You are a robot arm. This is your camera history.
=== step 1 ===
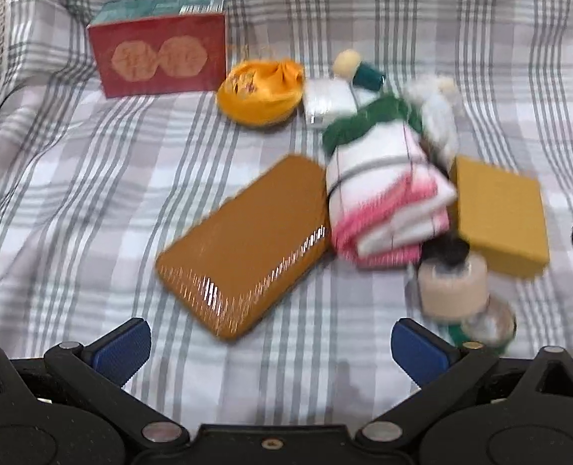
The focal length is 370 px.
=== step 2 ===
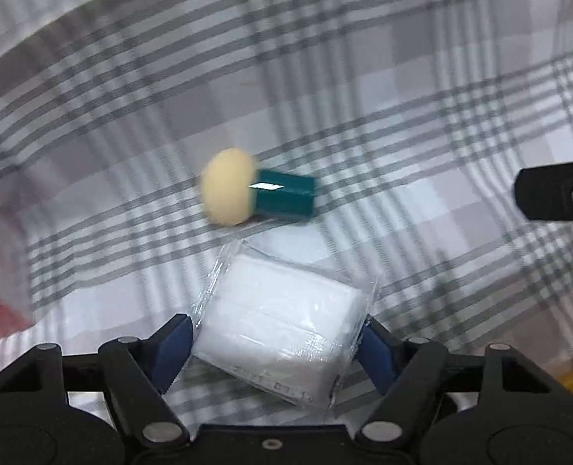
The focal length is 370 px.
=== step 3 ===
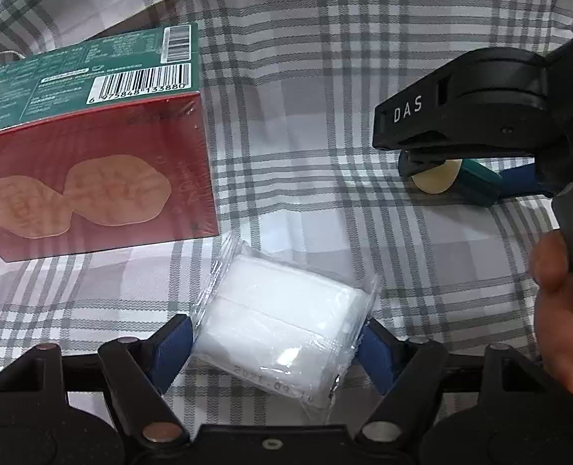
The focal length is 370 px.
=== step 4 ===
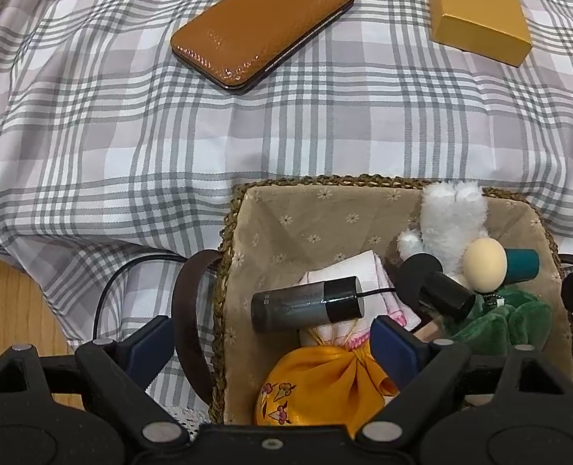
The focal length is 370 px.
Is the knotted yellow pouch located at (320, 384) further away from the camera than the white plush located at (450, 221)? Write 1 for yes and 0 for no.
0
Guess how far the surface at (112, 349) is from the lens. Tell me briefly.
It's 99 mm away.
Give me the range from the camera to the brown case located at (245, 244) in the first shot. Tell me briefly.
The brown case located at (245, 244) in the first shot sits about 251 mm away.
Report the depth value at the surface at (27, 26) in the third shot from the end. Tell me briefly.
112 mm from the camera.
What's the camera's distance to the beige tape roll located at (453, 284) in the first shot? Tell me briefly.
Approximately 217 mm.
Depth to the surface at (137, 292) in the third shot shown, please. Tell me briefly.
176 mm.
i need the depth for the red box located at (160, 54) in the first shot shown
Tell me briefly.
Roughly 326 mm.
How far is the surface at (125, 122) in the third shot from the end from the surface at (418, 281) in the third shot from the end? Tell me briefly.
Just about 164 mm.
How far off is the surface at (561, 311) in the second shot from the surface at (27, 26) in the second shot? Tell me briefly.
The distance is about 291 mm.
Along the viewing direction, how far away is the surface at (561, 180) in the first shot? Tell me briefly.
319 mm, roughly.
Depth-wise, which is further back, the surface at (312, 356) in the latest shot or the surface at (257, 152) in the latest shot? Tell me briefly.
I think the surface at (257, 152) in the latest shot.
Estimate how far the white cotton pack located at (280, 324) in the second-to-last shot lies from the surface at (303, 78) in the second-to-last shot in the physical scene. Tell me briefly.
Somewhere around 133 mm.
